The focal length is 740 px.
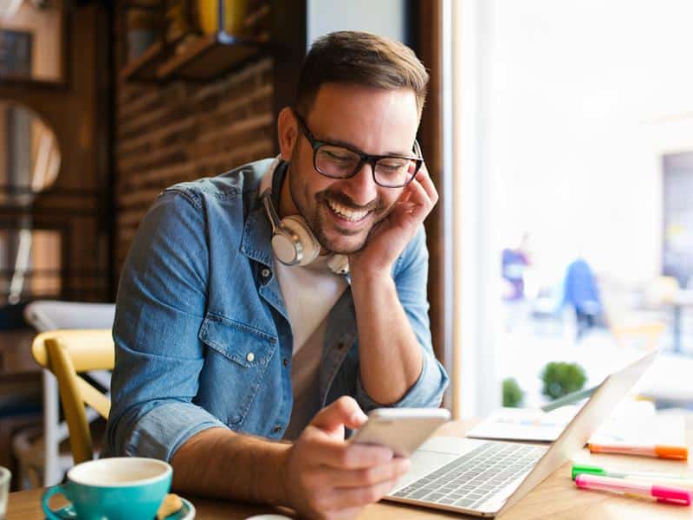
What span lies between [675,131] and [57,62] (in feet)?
13.3

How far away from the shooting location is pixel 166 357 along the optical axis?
3.65 ft

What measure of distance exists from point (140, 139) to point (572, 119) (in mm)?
2293

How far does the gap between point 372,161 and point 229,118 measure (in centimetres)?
175

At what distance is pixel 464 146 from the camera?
222 centimetres

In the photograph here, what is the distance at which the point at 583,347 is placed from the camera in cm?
387

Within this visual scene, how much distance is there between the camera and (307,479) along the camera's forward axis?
0.77m

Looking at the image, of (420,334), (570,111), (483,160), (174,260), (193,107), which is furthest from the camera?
(570,111)

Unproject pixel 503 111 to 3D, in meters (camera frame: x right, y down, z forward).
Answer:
(0.52, -0.49, 2.43)

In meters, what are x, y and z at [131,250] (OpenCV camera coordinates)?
(-0.36, -0.02, 1.23)

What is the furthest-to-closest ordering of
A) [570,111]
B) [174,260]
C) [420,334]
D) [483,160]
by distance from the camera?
[570,111] > [483,160] > [420,334] > [174,260]

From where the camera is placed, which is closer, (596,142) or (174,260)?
(174,260)

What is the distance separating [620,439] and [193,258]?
75 cm

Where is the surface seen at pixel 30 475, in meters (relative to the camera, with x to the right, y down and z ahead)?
(-1.10, 0.75, 2.60)

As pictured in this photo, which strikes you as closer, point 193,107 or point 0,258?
point 193,107

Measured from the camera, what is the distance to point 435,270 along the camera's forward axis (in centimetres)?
221

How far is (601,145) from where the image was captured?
4715mm

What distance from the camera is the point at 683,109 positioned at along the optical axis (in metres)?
4.76

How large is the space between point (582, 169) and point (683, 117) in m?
1.08

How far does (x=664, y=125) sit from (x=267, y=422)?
14.8 ft

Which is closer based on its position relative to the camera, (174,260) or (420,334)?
(174,260)

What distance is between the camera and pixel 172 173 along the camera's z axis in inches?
134

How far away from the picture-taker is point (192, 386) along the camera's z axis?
1131 mm
